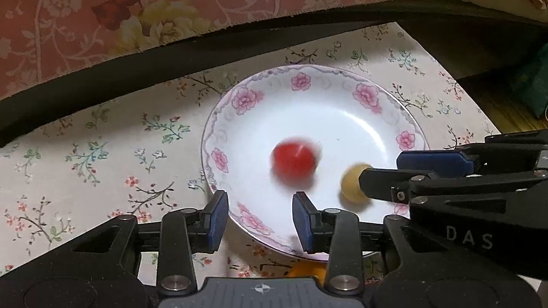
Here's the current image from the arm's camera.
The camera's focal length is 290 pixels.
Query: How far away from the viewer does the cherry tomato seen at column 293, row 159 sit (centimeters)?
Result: 20.5 centimeters
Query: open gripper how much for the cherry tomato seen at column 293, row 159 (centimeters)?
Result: 3.4 centimeters
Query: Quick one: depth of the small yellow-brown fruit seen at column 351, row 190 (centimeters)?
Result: 19.8 centimeters
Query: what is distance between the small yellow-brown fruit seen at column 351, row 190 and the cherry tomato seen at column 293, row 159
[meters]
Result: 0.048 meters
